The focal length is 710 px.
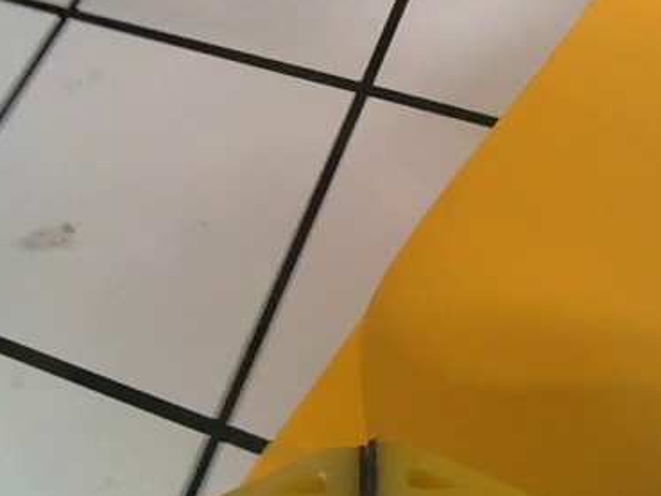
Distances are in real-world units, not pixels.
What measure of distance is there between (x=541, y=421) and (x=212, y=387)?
0.250 feet

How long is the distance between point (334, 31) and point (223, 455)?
12.3 centimetres

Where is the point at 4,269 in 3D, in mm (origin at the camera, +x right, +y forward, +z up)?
(-86, 190, -6)

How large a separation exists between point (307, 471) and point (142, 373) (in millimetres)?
101

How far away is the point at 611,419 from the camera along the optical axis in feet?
0.491

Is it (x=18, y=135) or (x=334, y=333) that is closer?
(x=334, y=333)

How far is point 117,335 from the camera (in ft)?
0.587

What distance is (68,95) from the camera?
0.690ft

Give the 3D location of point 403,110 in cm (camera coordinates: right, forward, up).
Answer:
(2.1, 19.6, 3.8)

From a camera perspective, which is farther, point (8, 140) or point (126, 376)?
point (8, 140)

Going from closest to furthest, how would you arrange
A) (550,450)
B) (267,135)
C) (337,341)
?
(550,450), (337,341), (267,135)

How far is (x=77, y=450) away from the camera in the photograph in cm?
16.9

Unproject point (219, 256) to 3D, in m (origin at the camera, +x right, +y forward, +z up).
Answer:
(-0.029, 0.185, -0.002)

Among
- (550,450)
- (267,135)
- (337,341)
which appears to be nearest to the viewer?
(550,450)

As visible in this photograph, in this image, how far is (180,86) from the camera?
20.7cm

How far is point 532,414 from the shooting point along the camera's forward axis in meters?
0.150

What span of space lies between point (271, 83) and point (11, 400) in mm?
108

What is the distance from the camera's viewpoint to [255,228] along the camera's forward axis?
18.6 cm

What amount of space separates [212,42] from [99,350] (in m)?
0.096

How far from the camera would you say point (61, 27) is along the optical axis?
221 millimetres

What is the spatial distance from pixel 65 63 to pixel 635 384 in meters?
0.181

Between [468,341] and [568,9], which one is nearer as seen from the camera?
[468,341]

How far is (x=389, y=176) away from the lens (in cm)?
18.8
